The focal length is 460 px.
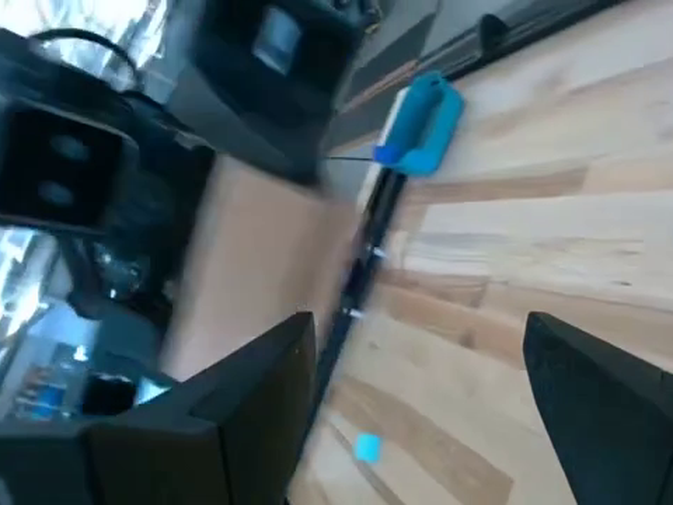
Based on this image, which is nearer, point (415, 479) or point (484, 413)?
point (484, 413)

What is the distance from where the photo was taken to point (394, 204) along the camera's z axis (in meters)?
0.790

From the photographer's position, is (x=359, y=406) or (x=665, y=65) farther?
(x=359, y=406)

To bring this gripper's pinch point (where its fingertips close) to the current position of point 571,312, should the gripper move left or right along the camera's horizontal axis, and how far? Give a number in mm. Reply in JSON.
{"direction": "right", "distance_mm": 184}

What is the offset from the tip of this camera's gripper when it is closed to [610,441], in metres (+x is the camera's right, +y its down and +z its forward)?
(0.023, 0.011, -0.038)

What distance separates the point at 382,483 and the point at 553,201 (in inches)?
14.66

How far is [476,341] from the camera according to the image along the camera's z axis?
0.474 metres

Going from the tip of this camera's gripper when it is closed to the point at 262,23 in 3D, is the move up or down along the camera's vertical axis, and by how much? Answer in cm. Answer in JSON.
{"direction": "up", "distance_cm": 10.4}

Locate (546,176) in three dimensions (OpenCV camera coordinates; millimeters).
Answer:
(227, -83, 473)

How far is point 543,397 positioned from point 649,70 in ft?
1.443

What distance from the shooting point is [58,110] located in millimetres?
177

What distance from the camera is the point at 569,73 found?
499mm

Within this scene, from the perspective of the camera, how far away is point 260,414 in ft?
0.242

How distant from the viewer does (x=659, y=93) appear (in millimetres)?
378

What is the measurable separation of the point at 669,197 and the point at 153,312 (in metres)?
0.371

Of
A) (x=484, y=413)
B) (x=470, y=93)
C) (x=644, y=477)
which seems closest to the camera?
(x=644, y=477)

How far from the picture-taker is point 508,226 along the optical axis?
498 mm

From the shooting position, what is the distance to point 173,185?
193 mm

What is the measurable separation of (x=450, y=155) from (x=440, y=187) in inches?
2.09

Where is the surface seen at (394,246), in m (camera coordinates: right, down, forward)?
(0.095, -0.010, 0.732)

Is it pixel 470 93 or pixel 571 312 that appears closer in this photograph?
pixel 571 312

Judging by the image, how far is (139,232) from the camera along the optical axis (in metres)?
0.191

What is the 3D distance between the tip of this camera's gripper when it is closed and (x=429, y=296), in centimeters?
48.9

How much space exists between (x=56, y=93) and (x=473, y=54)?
64.4cm

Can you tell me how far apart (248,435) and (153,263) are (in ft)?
0.452

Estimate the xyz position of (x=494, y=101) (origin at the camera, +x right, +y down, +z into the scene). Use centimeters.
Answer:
(22.3, -21.3, 62.7)

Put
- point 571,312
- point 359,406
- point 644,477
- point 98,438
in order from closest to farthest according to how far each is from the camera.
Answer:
point 98,438
point 644,477
point 571,312
point 359,406
